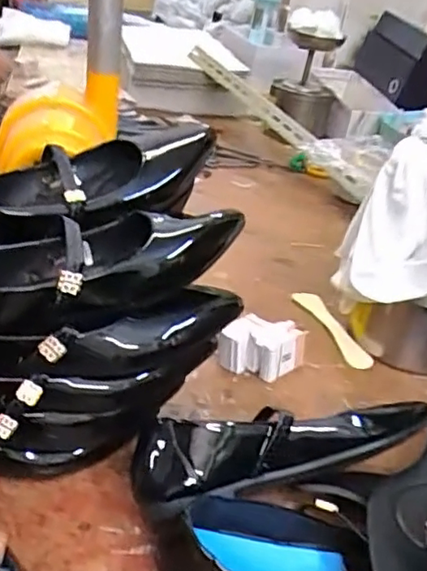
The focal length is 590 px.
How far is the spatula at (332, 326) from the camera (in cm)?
67.3
